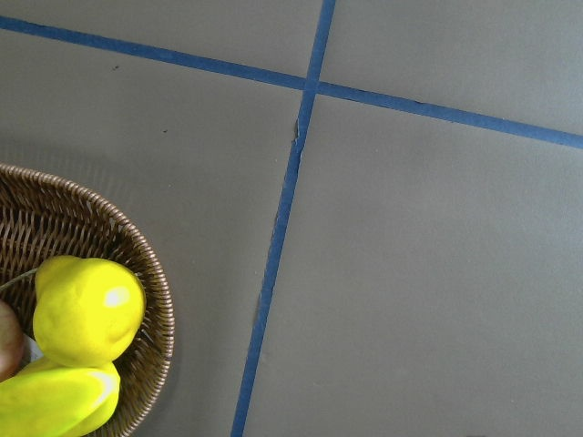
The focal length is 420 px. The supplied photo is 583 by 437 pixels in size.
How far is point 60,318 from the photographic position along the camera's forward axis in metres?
0.28

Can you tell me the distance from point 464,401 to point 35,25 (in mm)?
475

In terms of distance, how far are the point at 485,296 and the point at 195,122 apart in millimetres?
280

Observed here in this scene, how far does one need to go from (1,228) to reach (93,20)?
0.19m

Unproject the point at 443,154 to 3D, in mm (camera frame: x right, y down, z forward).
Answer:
(122, -51, 343)

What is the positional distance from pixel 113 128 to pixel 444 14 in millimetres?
284

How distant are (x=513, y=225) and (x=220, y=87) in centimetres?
26.5

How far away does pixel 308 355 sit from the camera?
1.170ft

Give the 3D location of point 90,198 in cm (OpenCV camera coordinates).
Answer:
(-14.6, -1.3, 30.4)

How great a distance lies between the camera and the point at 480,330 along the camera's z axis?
13.87 inches

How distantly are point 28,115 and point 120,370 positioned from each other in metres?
0.23

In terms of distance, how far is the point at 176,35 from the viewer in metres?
0.34

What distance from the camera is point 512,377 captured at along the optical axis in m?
0.35

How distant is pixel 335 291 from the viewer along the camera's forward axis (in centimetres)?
35.2

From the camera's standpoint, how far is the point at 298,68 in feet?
1.12

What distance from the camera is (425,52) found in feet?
1.11

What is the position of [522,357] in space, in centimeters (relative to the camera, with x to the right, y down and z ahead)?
(19.3, 11.8, 35.3)

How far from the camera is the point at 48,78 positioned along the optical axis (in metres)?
0.34
